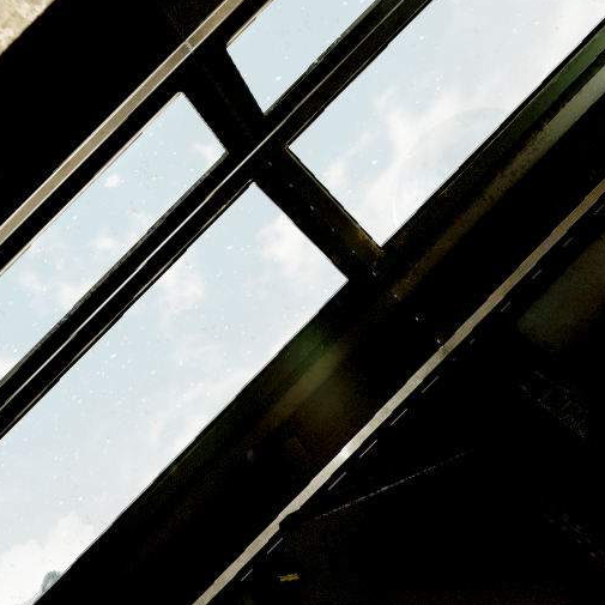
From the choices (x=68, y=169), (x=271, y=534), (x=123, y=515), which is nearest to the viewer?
(x=68, y=169)

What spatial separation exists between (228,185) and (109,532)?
156 centimetres

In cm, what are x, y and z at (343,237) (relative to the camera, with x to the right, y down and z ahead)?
(17, -28, 163)

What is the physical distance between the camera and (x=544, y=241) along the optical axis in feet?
5.85

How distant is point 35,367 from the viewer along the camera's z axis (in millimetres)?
1495

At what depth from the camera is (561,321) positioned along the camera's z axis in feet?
5.51

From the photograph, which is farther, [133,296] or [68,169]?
[133,296]

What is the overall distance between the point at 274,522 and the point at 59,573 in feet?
186

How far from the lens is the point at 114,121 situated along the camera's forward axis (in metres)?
1.17

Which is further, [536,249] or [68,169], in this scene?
[536,249]

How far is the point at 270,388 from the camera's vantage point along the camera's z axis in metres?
1.67

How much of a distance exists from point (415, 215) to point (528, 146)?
23.9 inches

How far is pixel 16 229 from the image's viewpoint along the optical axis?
118 cm

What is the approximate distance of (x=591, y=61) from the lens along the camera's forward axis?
171 centimetres

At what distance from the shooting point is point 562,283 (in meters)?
1.74

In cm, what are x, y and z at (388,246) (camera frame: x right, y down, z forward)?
(38, -25, 167)

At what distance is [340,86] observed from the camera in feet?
5.10

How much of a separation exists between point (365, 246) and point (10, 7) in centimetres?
130

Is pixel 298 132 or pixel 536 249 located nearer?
pixel 298 132

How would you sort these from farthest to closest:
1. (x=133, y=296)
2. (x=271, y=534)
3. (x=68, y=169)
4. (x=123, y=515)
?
1. (x=271, y=534)
2. (x=123, y=515)
3. (x=133, y=296)
4. (x=68, y=169)

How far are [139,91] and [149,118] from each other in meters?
0.08

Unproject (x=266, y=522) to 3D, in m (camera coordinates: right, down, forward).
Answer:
(-0.16, 1.01, 1.75)

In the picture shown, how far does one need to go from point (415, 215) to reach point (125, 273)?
1227 millimetres
